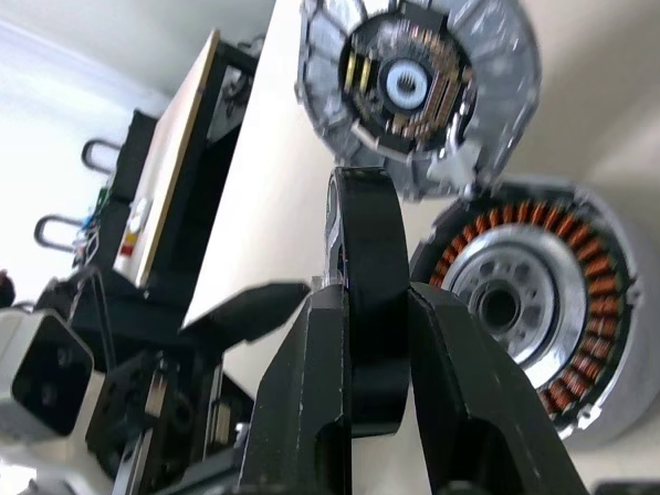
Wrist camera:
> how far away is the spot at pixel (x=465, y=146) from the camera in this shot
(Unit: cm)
About 15.3 cm.
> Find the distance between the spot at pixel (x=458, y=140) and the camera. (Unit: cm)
The spot at pixel (x=458, y=140) sits about 15.5 cm away.
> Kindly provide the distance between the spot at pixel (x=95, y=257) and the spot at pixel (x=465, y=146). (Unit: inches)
Approximately 56.7 in.
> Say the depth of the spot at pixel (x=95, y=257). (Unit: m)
Depth: 1.357 m.
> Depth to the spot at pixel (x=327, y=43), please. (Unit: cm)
It's about 15.0 cm away.
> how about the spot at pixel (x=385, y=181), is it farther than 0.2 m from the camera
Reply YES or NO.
NO
